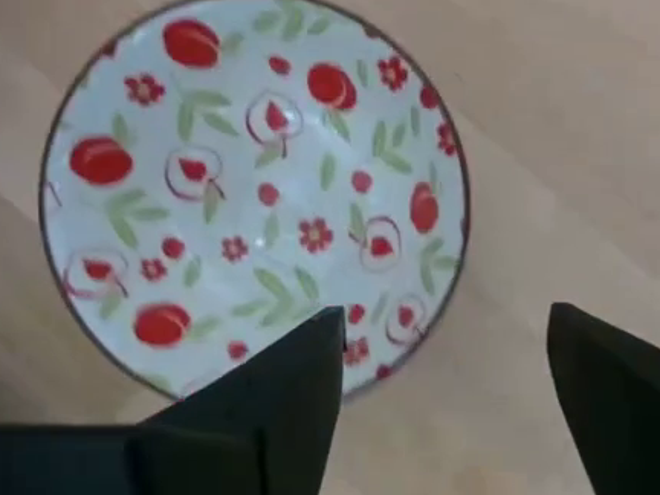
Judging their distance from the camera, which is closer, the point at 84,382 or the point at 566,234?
the point at 566,234

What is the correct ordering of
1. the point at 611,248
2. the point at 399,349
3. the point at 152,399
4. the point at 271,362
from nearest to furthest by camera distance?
the point at 271,362 < the point at 399,349 < the point at 611,248 < the point at 152,399

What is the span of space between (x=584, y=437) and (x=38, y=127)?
220mm

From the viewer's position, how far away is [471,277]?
18.8 centimetres

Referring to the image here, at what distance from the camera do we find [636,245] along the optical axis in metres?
0.18

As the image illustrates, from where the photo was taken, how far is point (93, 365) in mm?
213

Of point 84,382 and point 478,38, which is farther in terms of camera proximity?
point 84,382

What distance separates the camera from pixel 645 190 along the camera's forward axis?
17.6 cm

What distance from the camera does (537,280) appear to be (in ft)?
0.60

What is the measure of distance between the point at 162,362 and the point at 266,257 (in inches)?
2.16

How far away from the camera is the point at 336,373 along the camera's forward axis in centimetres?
9.6

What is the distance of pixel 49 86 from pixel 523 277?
0.662 ft

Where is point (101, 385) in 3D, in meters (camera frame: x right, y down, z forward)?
(-0.091, 0.056, 0.213)

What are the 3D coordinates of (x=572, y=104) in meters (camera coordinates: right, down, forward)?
(0.093, -0.055, 0.178)

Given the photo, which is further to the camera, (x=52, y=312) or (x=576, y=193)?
(x=52, y=312)

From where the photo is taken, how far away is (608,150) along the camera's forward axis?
177 millimetres

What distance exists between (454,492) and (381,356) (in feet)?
0.29

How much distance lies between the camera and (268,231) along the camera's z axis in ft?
0.64

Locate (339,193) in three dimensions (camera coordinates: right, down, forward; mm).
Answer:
(4, -21, 191)

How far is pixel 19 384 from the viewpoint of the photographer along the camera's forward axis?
0.22m

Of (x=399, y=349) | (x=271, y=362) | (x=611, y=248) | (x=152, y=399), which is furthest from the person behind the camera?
(x=152, y=399)
